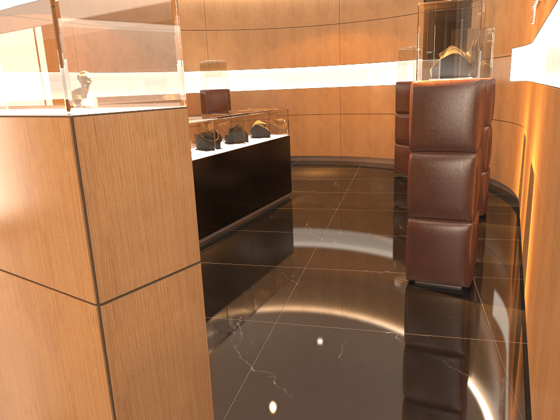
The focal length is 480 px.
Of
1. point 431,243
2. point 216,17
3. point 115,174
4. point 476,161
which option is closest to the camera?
point 115,174

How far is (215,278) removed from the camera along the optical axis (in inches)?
156

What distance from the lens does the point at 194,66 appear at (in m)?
9.32

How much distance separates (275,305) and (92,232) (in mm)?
2275

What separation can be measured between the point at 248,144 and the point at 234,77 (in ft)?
14.5

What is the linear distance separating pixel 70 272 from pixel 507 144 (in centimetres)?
622

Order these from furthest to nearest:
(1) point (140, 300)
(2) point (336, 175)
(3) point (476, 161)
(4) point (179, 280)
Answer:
1. (2) point (336, 175)
2. (3) point (476, 161)
3. (4) point (179, 280)
4. (1) point (140, 300)

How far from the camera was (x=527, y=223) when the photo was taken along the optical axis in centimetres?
348

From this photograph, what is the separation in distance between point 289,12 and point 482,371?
27.0 feet

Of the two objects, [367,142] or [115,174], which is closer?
[115,174]

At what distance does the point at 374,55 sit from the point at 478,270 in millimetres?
5977

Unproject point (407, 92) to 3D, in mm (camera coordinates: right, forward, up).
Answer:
(1951, 7443, 1800)

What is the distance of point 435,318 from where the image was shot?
3.16 metres

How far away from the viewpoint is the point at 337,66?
9.30 m

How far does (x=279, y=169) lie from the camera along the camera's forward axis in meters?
6.41

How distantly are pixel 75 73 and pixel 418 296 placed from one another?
289 centimetres

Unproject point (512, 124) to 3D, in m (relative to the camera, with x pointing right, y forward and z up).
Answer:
(2.96, 6.18, 1.08)

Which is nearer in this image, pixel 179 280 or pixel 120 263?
pixel 120 263

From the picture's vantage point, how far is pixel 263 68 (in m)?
9.60

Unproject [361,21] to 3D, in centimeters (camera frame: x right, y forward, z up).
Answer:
(150, 888, 345)

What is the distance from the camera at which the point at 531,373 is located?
2.23 meters

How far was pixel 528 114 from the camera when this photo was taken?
15.6 ft
